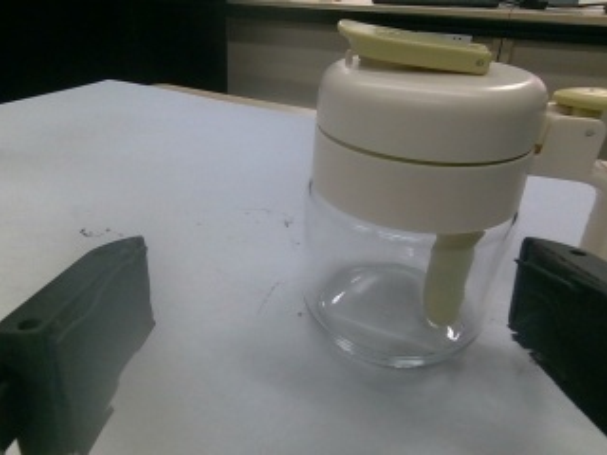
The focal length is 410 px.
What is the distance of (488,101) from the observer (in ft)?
0.398

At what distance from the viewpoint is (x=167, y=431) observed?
0.146m

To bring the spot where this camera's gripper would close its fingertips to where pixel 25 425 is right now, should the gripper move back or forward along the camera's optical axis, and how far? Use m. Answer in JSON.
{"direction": "back", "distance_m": 0.059}

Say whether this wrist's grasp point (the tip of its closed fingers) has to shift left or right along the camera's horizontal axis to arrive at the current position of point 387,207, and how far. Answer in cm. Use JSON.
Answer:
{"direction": "right", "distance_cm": 2.3}

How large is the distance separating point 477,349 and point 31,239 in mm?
258

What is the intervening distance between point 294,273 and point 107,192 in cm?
17.2

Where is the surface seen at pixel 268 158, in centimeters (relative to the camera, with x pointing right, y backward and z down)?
(-3.2, -36.8, -6.2)

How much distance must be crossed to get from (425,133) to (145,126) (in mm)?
390

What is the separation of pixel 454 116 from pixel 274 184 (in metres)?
0.212

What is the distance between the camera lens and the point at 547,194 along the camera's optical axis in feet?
1.051

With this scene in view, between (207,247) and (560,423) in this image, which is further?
(207,247)

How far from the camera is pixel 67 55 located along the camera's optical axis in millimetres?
897

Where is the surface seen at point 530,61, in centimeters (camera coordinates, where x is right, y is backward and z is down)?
(71.0, -130.4, -52.0)

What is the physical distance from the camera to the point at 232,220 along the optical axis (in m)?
0.274

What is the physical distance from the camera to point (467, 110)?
0.121 metres

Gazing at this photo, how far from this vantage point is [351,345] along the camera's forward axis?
182 mm

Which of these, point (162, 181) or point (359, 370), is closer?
point (359, 370)

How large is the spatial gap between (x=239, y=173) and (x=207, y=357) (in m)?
0.194

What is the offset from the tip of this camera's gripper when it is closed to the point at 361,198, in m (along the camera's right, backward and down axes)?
(0.014, -0.031, -0.017)

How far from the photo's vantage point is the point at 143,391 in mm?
159

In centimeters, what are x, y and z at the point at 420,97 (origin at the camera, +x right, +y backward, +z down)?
(3.4, -12.3, -3.8)

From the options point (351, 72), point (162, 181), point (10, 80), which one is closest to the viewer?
point (351, 72)

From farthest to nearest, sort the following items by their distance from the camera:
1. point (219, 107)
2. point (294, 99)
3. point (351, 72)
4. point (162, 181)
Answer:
point (294, 99)
point (219, 107)
point (162, 181)
point (351, 72)

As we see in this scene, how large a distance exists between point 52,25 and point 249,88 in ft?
3.312

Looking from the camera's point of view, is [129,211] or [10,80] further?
[10,80]

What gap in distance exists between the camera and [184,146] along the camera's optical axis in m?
0.389

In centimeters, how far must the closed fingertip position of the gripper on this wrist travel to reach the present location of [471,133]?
5.7
